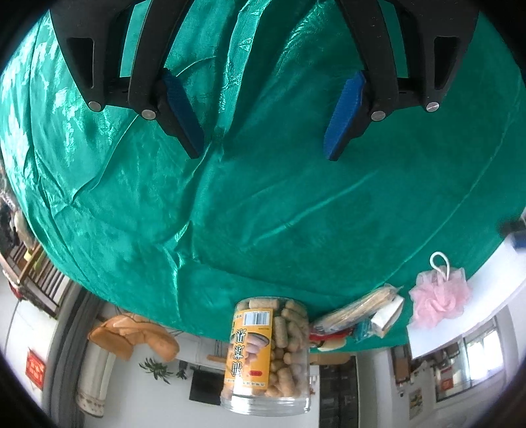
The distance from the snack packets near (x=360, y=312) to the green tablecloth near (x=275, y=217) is 7.2 in.
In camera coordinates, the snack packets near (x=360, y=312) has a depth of 8.7 in.
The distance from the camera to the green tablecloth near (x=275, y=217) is 6.3 in.
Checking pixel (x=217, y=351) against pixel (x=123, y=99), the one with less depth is pixel (x=123, y=99).
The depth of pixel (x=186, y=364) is 77.5 in.
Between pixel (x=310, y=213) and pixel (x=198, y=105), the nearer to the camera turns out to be pixel (x=198, y=105).
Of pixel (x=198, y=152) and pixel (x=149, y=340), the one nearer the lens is pixel (x=198, y=152).
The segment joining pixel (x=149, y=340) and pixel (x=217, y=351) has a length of 40.6 in.
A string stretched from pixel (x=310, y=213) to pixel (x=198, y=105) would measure 4.4 in.
